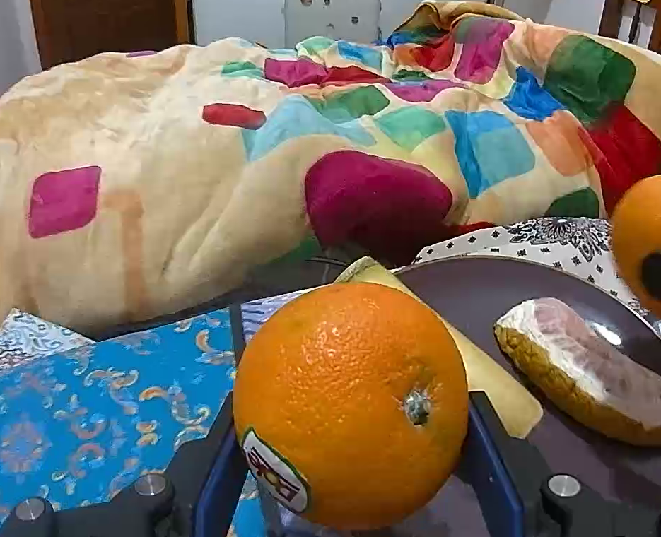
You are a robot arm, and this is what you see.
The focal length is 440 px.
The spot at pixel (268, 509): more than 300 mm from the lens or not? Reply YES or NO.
NO.
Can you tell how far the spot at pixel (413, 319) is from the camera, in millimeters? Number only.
96
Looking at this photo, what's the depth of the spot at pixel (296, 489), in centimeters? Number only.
8.0
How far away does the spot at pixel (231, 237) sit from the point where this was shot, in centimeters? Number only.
38.2
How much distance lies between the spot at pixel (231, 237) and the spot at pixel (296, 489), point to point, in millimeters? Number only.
321
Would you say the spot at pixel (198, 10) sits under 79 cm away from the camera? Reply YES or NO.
NO.
